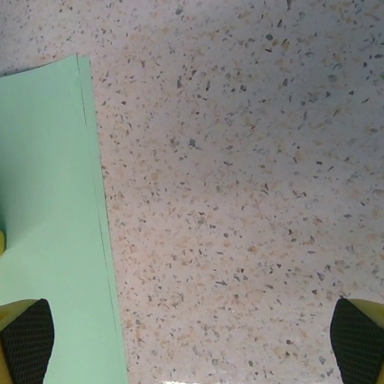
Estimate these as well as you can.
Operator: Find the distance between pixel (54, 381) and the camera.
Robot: 0.218 m
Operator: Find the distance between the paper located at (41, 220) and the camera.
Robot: 0.222 m
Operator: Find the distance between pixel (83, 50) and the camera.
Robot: 0.205 m
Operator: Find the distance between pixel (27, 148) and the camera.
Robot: 0.227 m
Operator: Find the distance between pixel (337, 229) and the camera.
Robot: 0.145 m
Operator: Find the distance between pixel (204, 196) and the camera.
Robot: 0.171 m
